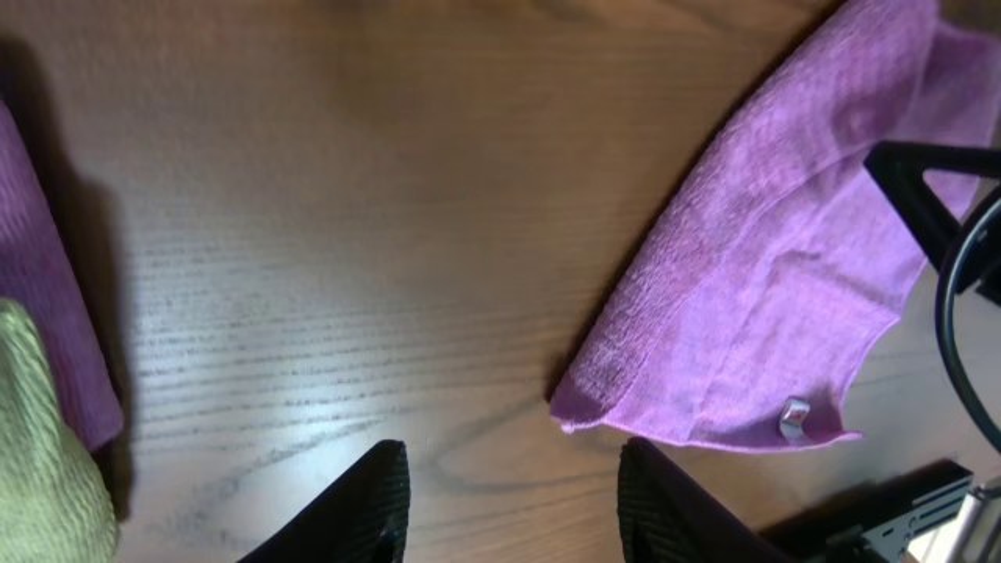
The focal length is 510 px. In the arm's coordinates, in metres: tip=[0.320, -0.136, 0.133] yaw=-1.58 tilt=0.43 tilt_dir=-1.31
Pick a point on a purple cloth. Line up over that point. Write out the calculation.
Purple cloth: at (756, 304)
Where the gripper would land: (368, 256)
Gap right in the image ≈ 0.234 m
Gap up in the image ≈ -0.055 m
Image right, in the arm's axes = (cos(yaw), sin(yaw)) = (cos(-1.58), sin(-1.58)) = (-0.009, -1.000)
Image up, in the arm's axes = (-sin(yaw), cos(yaw)) = (1.000, -0.009)
Move = gap right × image right + gap up × image up = 0.234 × (-0.009, -1.000) + (-0.055) × (1.000, -0.009) = (-0.057, -0.234) m
Goal = tip + move = (0.320, -0.136) + (-0.057, -0.234) = (0.263, -0.370) m
Length of the move = √((-0.057)² + (-0.234)²) = 0.241 m
Lined up to begin with (within 0.02 m)? 0.241 ≥ 0.02, so no
